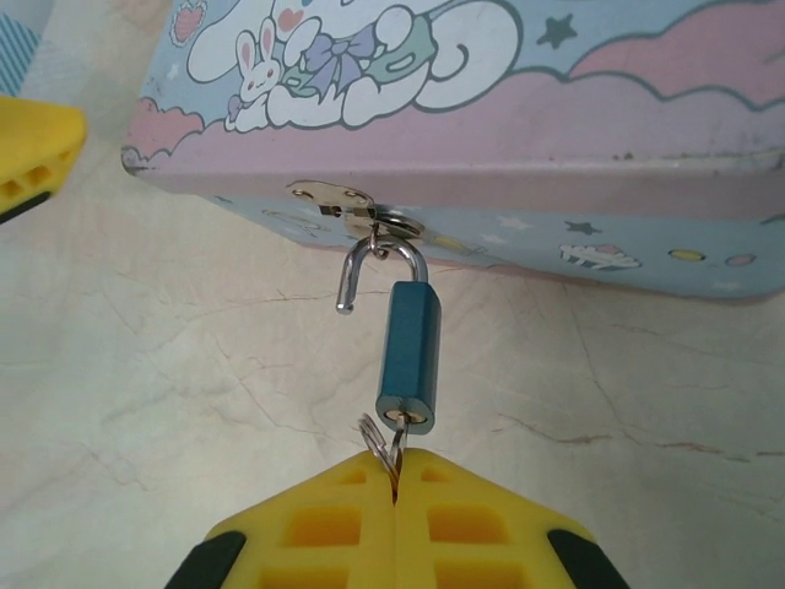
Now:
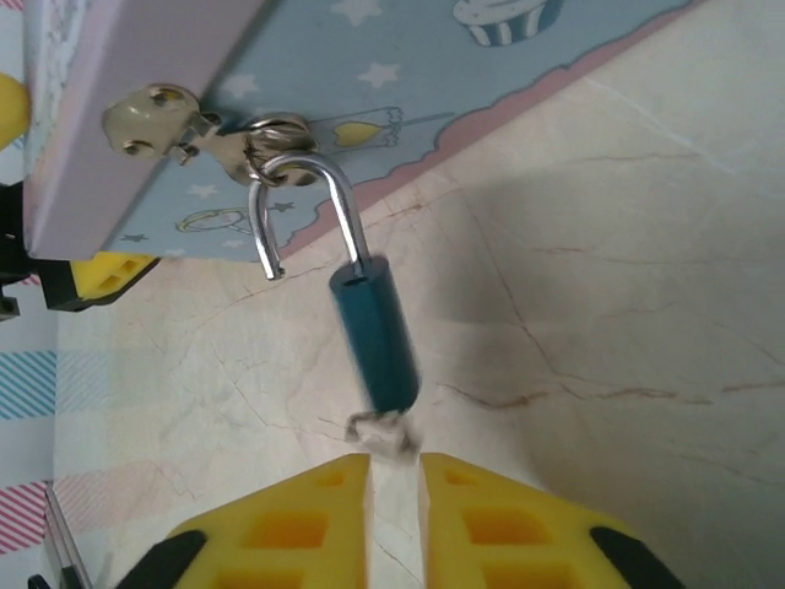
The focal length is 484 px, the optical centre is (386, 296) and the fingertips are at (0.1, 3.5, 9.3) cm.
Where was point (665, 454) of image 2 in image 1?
[705, 494]
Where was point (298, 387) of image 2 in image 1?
[330, 395]
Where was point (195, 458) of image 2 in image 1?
[158, 447]
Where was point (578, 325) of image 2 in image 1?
[646, 389]
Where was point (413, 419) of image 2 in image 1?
[469, 441]
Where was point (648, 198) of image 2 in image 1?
[718, 309]
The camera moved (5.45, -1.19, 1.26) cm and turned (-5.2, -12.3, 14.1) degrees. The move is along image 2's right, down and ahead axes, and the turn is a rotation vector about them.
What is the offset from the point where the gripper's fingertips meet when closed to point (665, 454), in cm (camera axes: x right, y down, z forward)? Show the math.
In image 1: (705, 494)
Lens distortion: small
Corrected for the turn = (705, 494) rotated by (5.2, 12.3, -14.1) degrees = (912, 368)
Parallax in x = 912 - 665 = 247 px
Pixels from centre = 912 - 386 = 526 px
Depth = (focal length · move right - pixels from centre · move ahead) / parallax = (484 · 5.45 - 526 · 1.26) / 247 = (2637.8 - 662.76) / 247 = 1975.04 / 247 = 8.0 cm
Right of the camera = (x - centre x) · depth / focal length = (665 - 386) · 8.0 / 484 = 4.6 cm
Down from the camera = (y - centre y) · depth / focal length = (454 - 296) · 8.0 / 484 = 2.6 cm
From the fingertips = (right, down, depth) - fingertips = (4.6, 2.6, 8.0) - (0.1, 3.5, 9.3) = (4.5, -0.9, -1.3) cm
Between the fingers? maybe
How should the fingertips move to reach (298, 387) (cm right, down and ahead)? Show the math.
In image 1: (330, 395)
Lens distortion: small
Corrected for the turn = (330, 395) rotated by (5.2, 12.3, -14.1) degrees = (454, 348)
Parallax in x = 454 - 298 = 156 px
Pixels from centre = 454 - 386 = 68 px
Depth = (focal length · move right - pixels from centre · move ahead) / parallax = (484 · 5.45 - 68 · 1.26) / 156 = (2637.8 - 85.68) / 156 = 2552.12 / 156 = 16.4 cm
Right of the camera = (x - centre x) · depth / focal length = (298 - 386) · 16.4 / 484 = -3.0 cm
Down from the camera = (y - centre y) · depth / focal length = (387 - 296) · 16.4 / 484 = 3.1 cm
From the fingertips = (right, down, depth) - fingertips = (-3.0, 3.1, 16.4) - (0.1, 3.5, 9.3) = (-3.1, -0.4, 7.1) cm
Between the fingers? no
